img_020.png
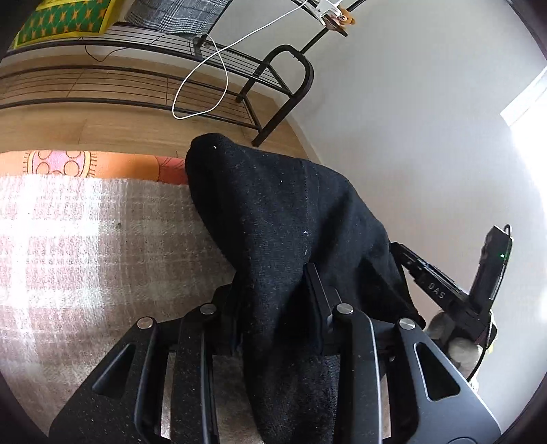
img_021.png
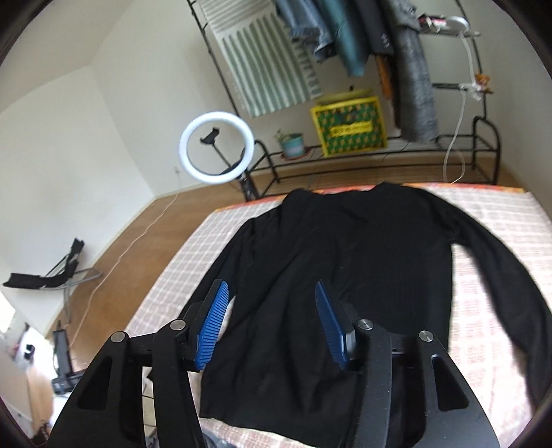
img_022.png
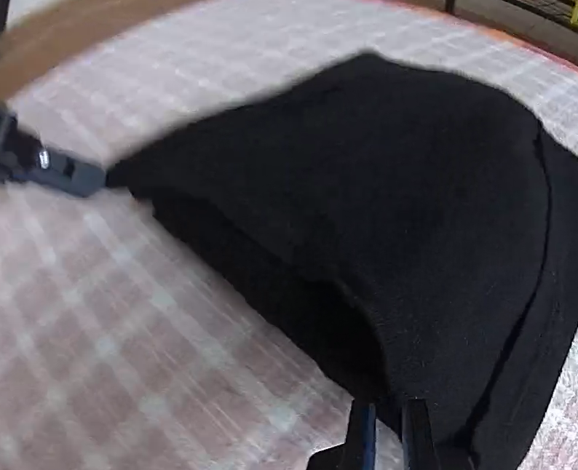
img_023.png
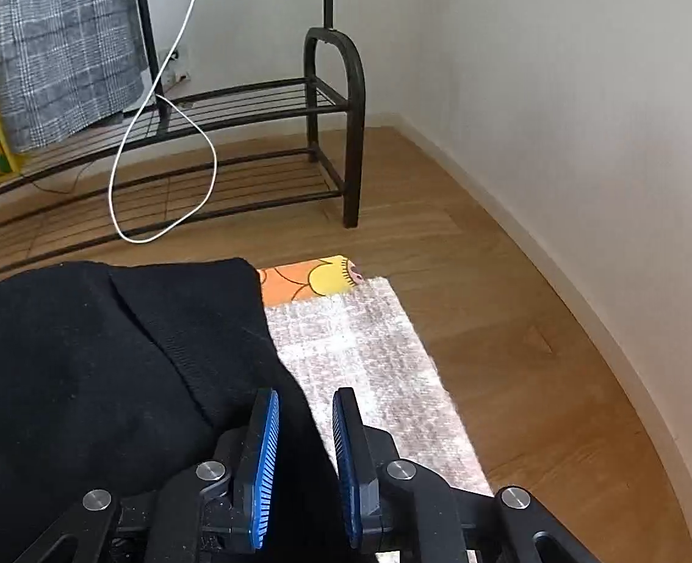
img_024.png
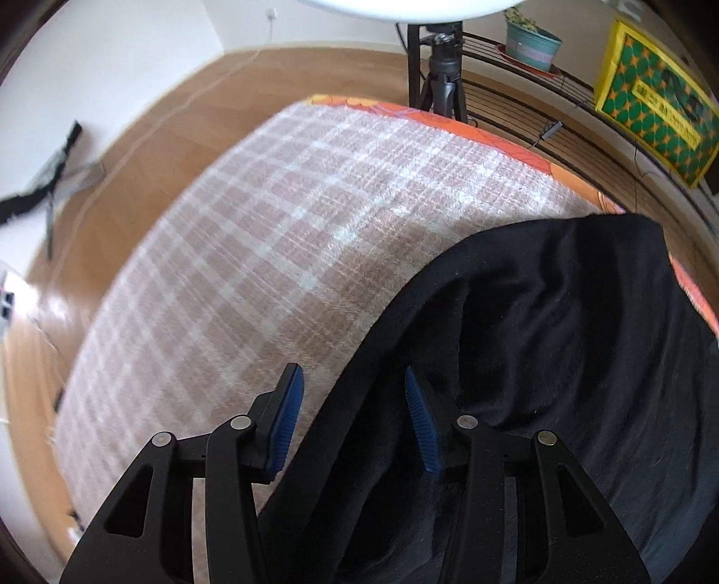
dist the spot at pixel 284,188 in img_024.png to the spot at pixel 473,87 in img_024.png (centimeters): 88
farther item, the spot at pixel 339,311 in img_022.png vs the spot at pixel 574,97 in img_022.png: spot at pixel 574,97 in img_022.png
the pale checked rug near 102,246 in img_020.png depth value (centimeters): 8
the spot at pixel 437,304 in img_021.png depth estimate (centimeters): 24
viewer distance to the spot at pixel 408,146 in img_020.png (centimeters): 67
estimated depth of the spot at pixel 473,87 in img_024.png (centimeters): 64
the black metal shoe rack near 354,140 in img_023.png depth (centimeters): 65
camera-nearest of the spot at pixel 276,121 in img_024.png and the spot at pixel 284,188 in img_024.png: spot at pixel 284,188 in img_024.png
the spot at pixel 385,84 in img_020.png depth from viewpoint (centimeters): 69
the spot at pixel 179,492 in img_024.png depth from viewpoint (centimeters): 5
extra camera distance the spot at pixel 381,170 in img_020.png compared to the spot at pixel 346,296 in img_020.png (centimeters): 64
